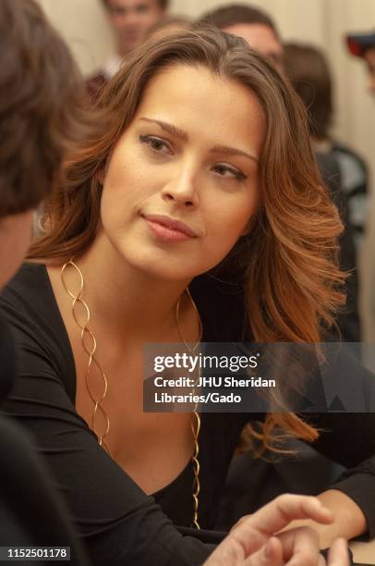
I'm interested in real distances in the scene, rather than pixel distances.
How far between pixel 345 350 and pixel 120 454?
0.57 m

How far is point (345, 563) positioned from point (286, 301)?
0.93m

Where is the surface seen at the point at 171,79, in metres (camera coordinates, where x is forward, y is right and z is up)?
(2.85, -0.02, 0.30)

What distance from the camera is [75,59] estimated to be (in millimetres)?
1866

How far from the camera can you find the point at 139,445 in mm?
2973

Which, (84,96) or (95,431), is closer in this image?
(84,96)

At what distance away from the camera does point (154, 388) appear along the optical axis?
9.91 ft

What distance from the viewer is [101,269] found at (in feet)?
9.70

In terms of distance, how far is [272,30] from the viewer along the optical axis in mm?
5406

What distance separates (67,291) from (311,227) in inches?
15.9

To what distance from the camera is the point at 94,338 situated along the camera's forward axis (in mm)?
2900

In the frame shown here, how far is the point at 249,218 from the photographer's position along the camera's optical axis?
9.83 feet

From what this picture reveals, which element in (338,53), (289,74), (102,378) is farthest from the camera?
(338,53)

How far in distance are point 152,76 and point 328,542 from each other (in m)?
0.75

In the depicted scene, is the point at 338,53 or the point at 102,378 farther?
the point at 338,53

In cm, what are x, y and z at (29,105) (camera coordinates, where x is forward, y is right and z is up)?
(169, -14, 16)

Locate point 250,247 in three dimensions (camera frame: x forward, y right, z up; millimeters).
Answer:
(3158, 105, 59)

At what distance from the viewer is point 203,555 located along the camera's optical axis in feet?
8.00

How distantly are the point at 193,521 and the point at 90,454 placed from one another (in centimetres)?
62

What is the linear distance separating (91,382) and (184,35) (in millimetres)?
564

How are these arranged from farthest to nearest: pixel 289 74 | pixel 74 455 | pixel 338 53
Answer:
pixel 338 53
pixel 289 74
pixel 74 455

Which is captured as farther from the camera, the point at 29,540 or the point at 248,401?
the point at 248,401

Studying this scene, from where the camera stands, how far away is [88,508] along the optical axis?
94.6 inches
